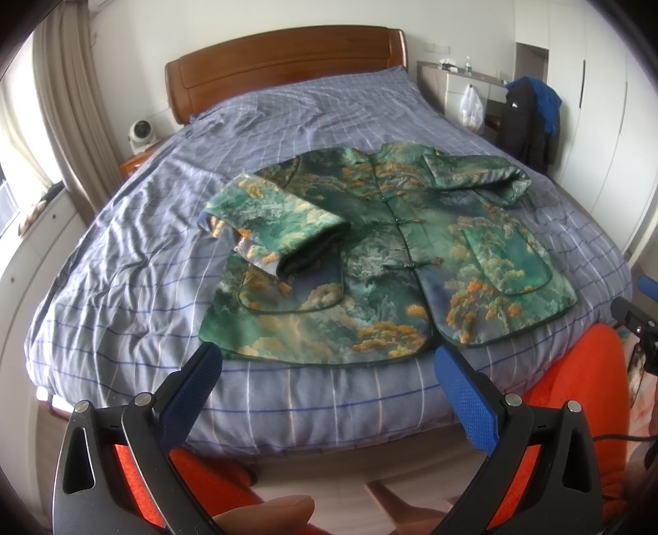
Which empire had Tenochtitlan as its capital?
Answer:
Tenochtitlan was the capital of the Aztec Empire.
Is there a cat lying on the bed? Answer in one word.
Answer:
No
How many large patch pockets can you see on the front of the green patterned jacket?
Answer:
Two pockets
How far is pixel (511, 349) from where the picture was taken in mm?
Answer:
277 millimeters
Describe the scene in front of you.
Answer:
I'm looking at a bedroom with a bed covered in blue-grey checked fabric, and a green patterned jacket is spread out on it. Behind the bed is a brown wooden headboard, with white cabinets and dark clothing hanging on the right and a curtained window on the left. Two gripper jaws with blue pads are in the foreground, along with someone's orange-clad legs.
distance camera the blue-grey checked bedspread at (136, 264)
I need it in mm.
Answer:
456 millimeters
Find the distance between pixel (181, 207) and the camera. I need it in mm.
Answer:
585 millimeters
